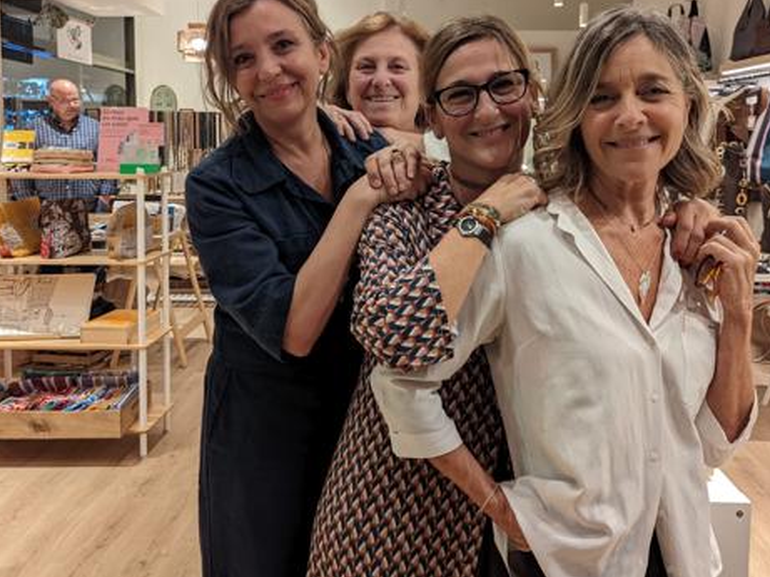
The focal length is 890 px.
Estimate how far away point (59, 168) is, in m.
4.23
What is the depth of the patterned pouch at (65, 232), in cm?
428.1
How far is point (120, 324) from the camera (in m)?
4.25
